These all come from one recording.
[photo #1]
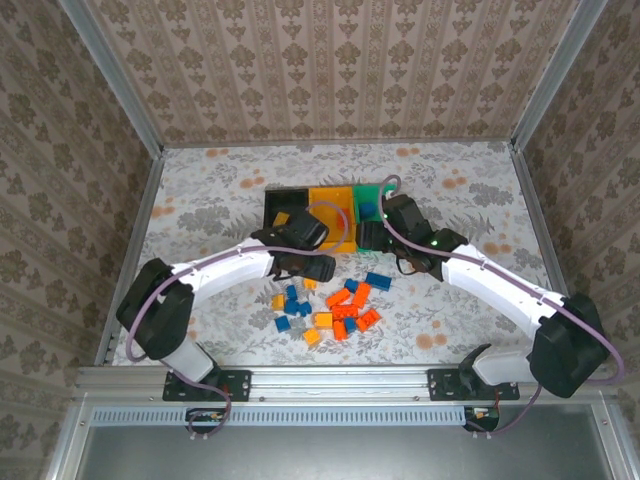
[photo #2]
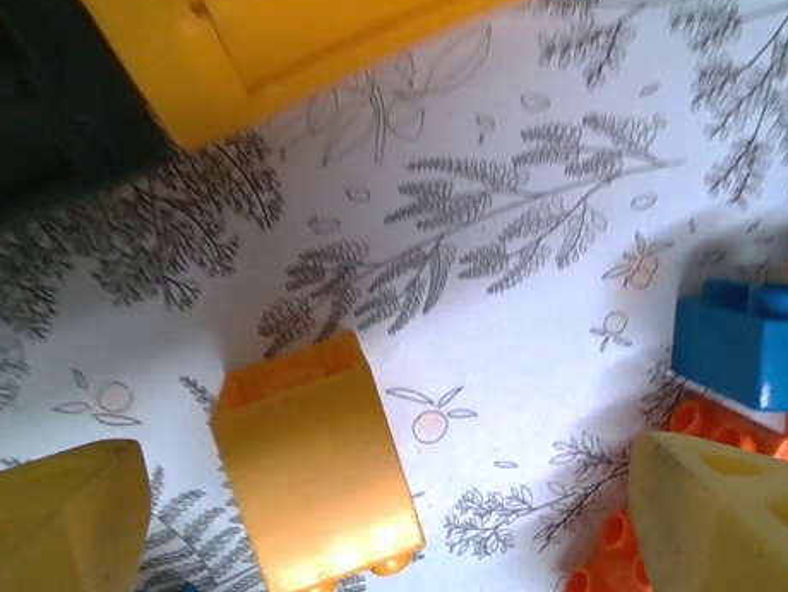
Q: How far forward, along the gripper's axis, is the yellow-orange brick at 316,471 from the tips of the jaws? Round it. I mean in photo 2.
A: 2 centimeters ahead.
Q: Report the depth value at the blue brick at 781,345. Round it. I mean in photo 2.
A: Around 14 centimeters.
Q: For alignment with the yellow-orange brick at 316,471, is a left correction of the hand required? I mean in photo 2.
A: Yes
